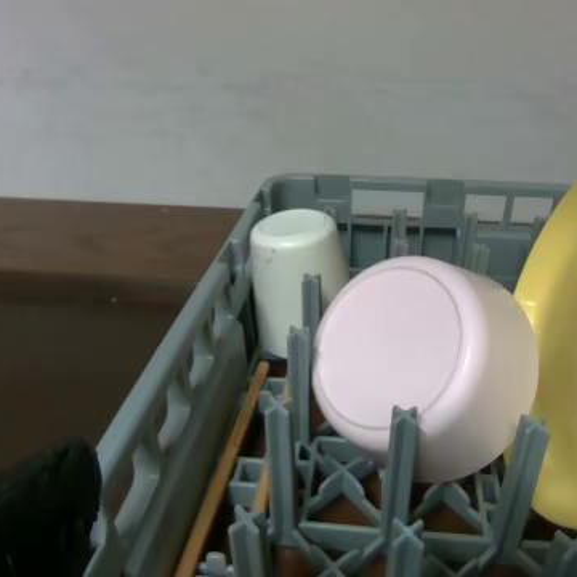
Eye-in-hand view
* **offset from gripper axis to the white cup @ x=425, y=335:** right 36 mm; down 49 mm
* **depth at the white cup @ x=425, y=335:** 239 mm
